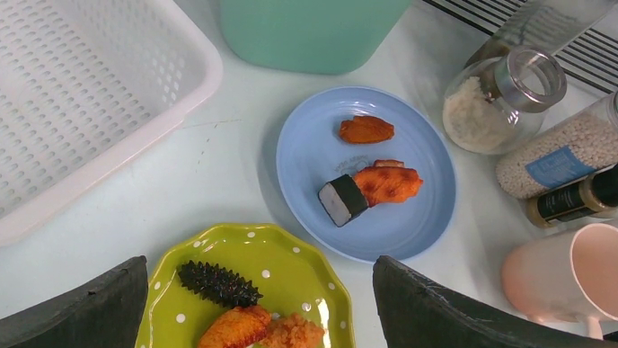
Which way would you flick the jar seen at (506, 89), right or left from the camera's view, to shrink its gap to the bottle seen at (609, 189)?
right

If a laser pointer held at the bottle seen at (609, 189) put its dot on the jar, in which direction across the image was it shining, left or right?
left

